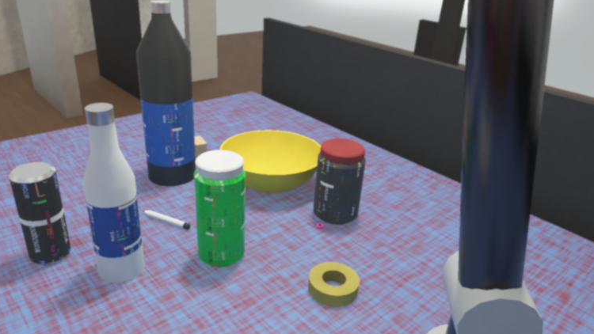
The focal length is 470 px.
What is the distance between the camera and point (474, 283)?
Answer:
About 42.3 cm.
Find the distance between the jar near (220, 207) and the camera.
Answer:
About 59.6 cm.
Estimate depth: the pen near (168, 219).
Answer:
About 72.7 cm.
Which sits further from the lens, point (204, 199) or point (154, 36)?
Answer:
Point (154, 36).
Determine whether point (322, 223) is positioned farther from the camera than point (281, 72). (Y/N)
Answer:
N.
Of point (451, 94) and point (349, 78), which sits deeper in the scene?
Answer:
Point (349, 78).
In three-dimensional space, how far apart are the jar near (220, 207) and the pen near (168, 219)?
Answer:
About 17.0 cm.
